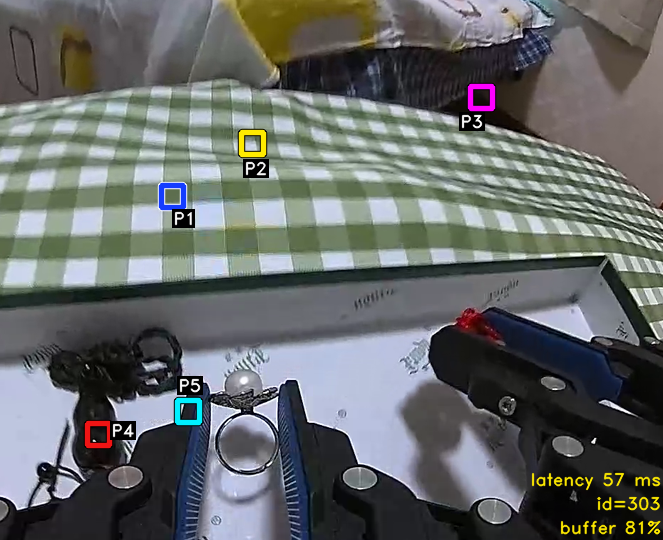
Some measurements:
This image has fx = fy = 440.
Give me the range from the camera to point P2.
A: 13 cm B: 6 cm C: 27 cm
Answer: C
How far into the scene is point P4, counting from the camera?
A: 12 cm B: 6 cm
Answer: A
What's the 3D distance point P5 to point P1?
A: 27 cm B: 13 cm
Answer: B
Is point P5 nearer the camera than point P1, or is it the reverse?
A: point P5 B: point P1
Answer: A
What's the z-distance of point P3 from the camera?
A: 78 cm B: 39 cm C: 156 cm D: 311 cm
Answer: C
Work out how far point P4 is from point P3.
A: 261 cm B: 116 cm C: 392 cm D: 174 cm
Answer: D
